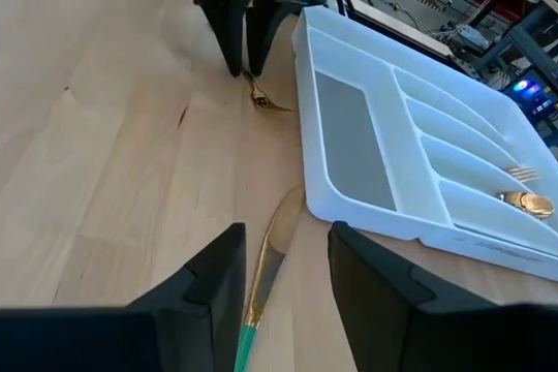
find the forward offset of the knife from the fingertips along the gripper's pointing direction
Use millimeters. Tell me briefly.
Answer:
149 mm from the fingertips.
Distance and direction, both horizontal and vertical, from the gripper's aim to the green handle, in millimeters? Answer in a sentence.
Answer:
Move 16 mm to the left and 105 mm down.
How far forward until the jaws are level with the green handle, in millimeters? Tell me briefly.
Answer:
Estimated 66 mm.
